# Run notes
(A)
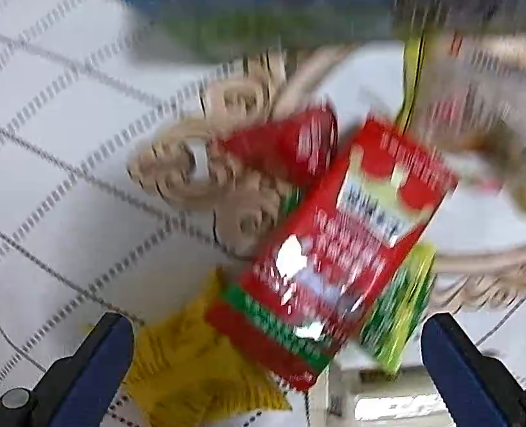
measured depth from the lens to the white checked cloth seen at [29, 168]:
8.0 inches
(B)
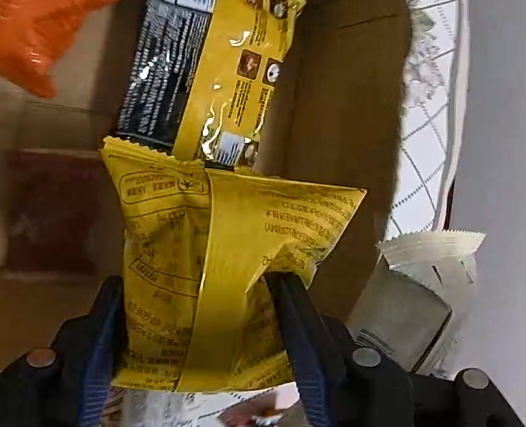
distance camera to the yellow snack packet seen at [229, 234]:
4.1 inches
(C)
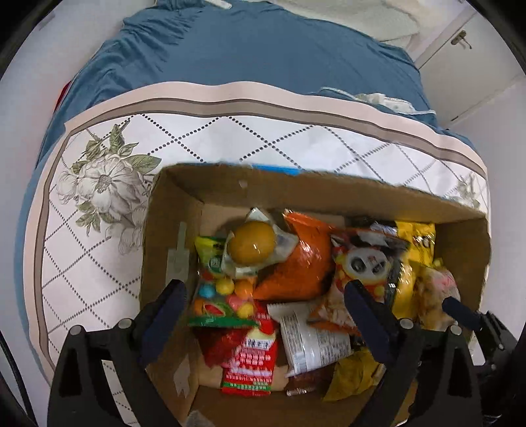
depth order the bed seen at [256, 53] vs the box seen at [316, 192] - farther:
the bed
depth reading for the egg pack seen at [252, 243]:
6.3 inches
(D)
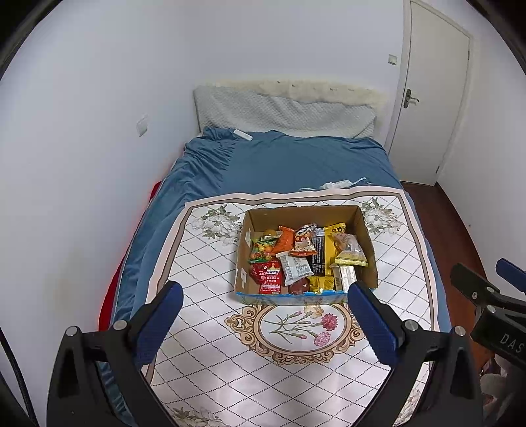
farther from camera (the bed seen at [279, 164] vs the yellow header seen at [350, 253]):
the bed
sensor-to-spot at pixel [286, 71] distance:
46.3 inches
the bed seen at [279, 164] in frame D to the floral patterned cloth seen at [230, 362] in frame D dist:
42.8 inches
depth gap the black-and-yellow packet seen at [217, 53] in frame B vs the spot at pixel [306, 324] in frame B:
4.8 inches
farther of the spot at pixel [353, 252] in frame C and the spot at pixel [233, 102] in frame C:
the spot at pixel [233, 102] in frame C
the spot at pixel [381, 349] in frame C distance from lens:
2.4 inches
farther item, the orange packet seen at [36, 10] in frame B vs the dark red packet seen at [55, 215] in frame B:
the dark red packet
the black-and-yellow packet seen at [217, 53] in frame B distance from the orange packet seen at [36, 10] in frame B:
4.3 inches
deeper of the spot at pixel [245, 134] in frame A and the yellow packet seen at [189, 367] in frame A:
the spot at pixel [245, 134] in frame A
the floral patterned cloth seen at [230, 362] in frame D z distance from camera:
15.4 inches
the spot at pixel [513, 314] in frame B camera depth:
59.1 inches
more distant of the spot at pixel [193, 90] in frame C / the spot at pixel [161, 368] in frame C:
the spot at pixel [193, 90] in frame C
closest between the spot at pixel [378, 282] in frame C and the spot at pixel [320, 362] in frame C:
the spot at pixel [378, 282] in frame C
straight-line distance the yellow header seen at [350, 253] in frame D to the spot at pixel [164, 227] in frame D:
23.7 inches
